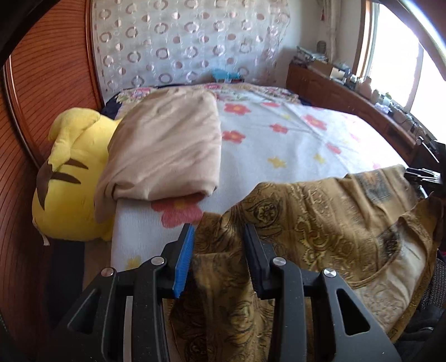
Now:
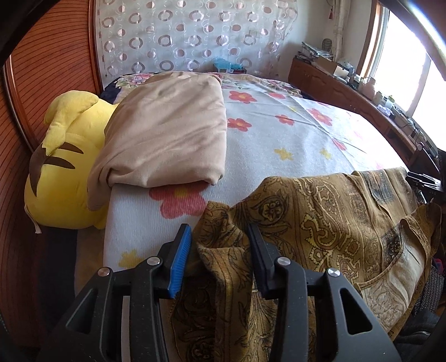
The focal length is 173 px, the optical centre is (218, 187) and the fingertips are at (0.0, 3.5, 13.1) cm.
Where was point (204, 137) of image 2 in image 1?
[200, 151]
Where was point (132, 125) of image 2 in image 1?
[133, 143]
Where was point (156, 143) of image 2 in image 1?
[155, 159]
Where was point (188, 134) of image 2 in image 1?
[185, 149]
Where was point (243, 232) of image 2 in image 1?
[235, 236]
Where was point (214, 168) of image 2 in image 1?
[208, 180]
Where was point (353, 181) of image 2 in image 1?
[346, 185]
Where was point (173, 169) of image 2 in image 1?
[171, 183]
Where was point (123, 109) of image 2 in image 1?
[124, 127]
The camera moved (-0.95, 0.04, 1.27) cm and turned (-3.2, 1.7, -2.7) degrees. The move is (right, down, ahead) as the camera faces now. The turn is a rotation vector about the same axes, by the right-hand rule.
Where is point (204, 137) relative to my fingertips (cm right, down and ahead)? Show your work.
In image 1: (200, 151)
Lens distortion: small
With the camera's turn undone = (200, 151) rotated by (3.2, -1.7, 2.7) degrees = (196, 140)
Parallax in x = 196 − 204 = -8 px, too small to triangulate
Depth by eye ≈ 16.6 cm
Right of the camera ≈ -1.4 cm
Down from the camera ≈ -5.0 cm
Offset = (right, down, depth) − fingertips = (-1.4, -5.0, 16.6) − (0.0, 3.5, 13.1) = (-1.4, -8.5, 3.5) cm
Between the fingers? no
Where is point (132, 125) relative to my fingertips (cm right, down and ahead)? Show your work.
In image 1: (133, 143)
Lens distortion: too large to triangulate
Depth by eye ≈ 16.1 cm
Right of the camera ≈ -9.3 cm
Down from the camera ≈ -6.7 cm
Offset = (right, down, depth) − fingertips = (-9.3, -6.7, 16.1) − (0.0, 3.5, 13.1) = (-9.3, -10.2, 3.0) cm
Between the fingers? no
